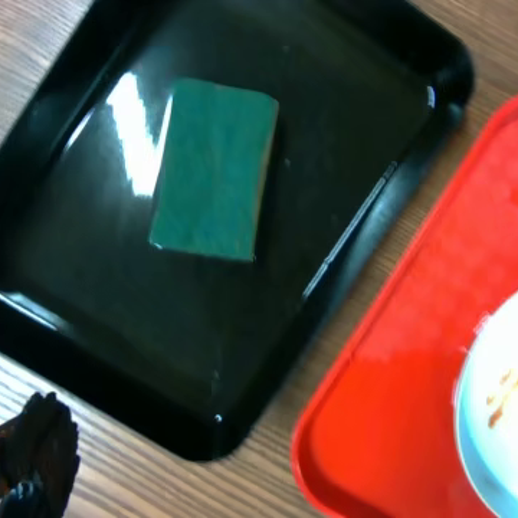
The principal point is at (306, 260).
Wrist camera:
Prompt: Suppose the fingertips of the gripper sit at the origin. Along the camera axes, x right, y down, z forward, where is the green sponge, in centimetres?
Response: (-4.3, -11.0, 15.1)

